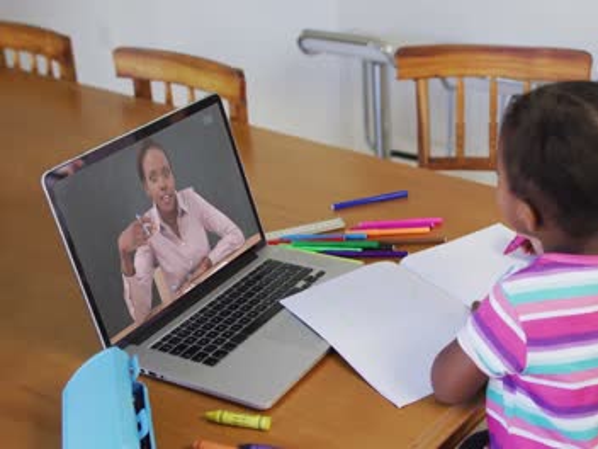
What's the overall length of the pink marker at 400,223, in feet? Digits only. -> 0.4
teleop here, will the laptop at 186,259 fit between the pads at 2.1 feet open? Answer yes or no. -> yes
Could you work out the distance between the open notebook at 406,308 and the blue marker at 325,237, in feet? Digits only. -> 0.8
